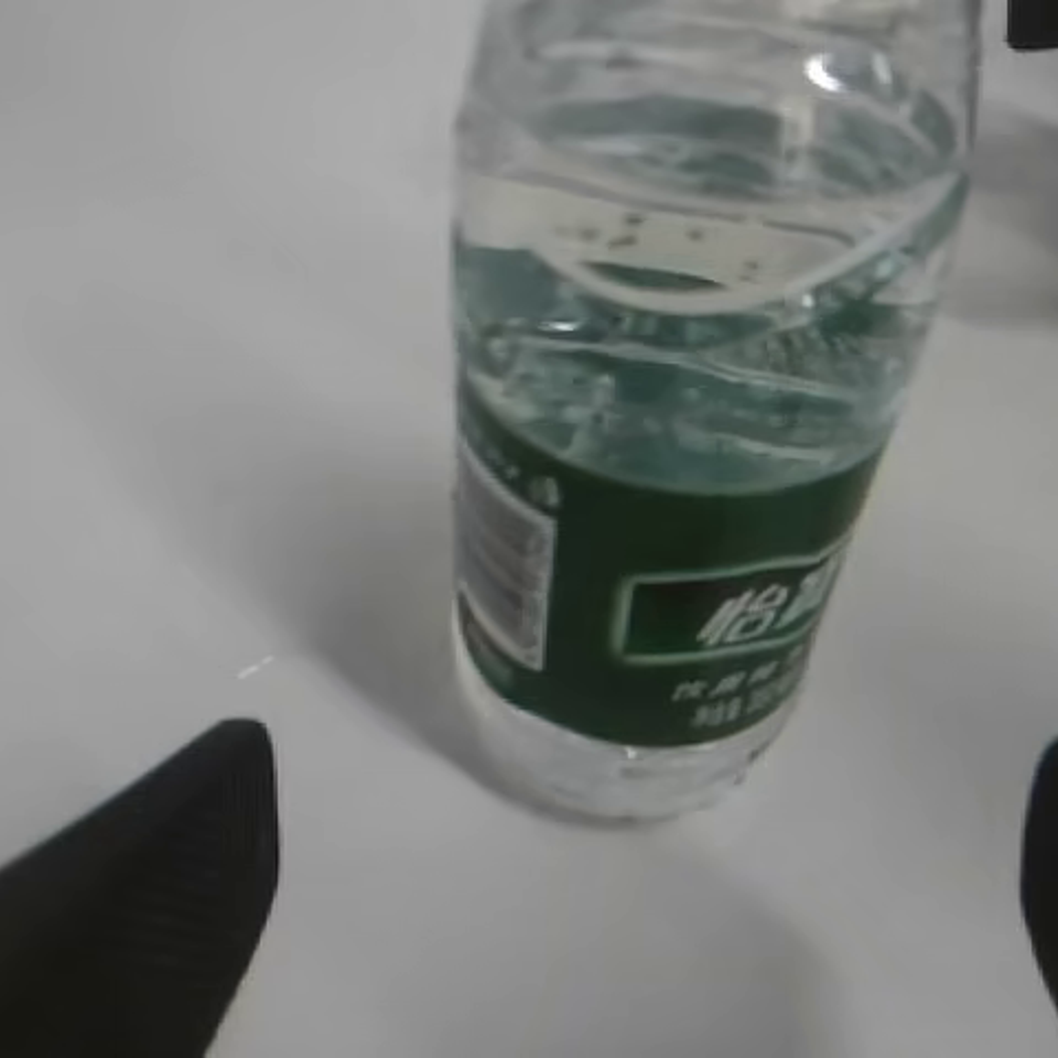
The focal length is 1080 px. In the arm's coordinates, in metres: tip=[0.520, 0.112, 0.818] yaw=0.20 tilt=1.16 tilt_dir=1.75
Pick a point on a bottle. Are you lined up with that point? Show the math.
Bottle: pixel (688, 439)
Where the gripper would land if it went straight down: (635, 985)
Gap right in the image ~ 0.001 m
Gap up in the image ~ 0.029 m
Image right, in the arm's axes = (cos(yaw), sin(yaw)) = (cos(0.20), sin(0.20)) = (0.980, 0.199)
Image up, in the arm's axes = (-sin(yaw), cos(yaw)) = (-0.199, 0.980)
Move = gap right * image right + gap up * image up = 0.001 * (0.980, 0.199) + 0.029 * (-0.199, 0.980) = (-0.005, 0.029) m
Goal = tip + move = (0.520, 0.112) + (-0.005, 0.029) = (0.515, 0.141) m
Distance to move = sqrt((-0.005)**2 + 0.029**2) = 0.029 m
Lined up (within 0.02 m)? 0.029 >= 0.02, so no
